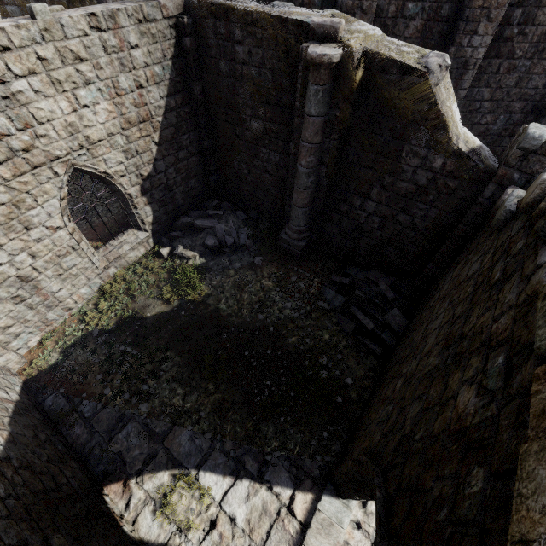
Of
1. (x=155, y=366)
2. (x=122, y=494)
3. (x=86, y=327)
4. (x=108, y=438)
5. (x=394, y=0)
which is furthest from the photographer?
(x=394, y=0)

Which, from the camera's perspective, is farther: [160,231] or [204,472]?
[160,231]

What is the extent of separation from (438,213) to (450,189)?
67 cm

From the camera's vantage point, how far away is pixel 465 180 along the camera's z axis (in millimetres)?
6184

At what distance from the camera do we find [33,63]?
5.49 meters

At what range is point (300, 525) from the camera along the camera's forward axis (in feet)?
19.2

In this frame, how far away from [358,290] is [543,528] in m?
7.97

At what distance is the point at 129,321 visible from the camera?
875 centimetres

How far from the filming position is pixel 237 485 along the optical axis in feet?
20.6

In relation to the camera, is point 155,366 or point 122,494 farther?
point 155,366

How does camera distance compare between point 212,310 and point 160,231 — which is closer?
point 212,310

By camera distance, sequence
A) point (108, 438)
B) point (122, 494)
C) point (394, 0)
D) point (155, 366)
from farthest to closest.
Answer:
1. point (394, 0)
2. point (155, 366)
3. point (108, 438)
4. point (122, 494)

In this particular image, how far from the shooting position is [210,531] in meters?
5.77

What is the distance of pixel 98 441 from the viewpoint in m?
6.79

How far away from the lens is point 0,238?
6.43m

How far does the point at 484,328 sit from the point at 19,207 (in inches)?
367

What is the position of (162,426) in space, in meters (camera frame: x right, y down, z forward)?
(-2.85, 3.96, 7.05)

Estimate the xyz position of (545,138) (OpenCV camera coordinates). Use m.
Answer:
(4.83, -2.38, 4.84)

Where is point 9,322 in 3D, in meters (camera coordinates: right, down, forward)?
(-7.17, 1.36, 7.44)

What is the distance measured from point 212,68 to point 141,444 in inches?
407

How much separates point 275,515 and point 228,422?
2177 millimetres

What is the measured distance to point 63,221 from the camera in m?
7.43

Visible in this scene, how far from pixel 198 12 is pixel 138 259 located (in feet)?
25.0
